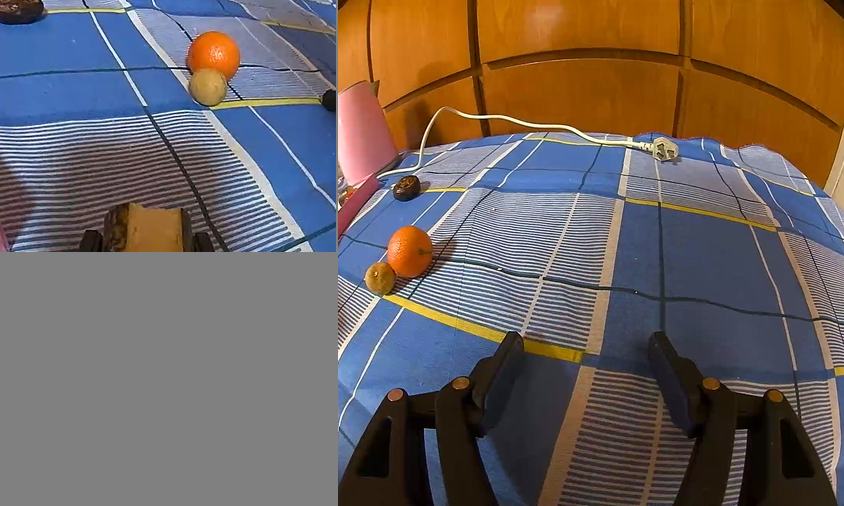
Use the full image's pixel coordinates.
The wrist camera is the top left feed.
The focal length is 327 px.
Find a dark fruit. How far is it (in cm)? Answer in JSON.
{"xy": [17, 6], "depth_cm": 23.6}
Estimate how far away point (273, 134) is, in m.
0.203
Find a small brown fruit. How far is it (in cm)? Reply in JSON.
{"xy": [207, 85], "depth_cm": 20.0}
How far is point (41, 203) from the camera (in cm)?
13.3
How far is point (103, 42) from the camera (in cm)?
25.0
